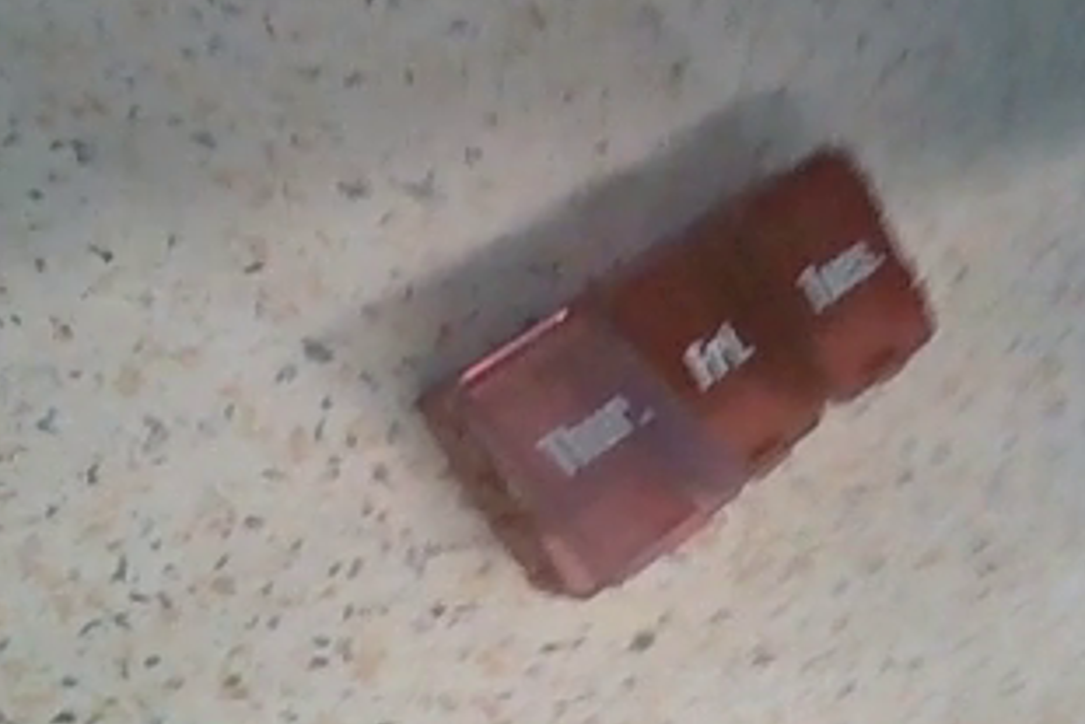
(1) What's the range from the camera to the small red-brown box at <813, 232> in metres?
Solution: 0.232 m.
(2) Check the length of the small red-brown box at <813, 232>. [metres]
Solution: 0.039 m.
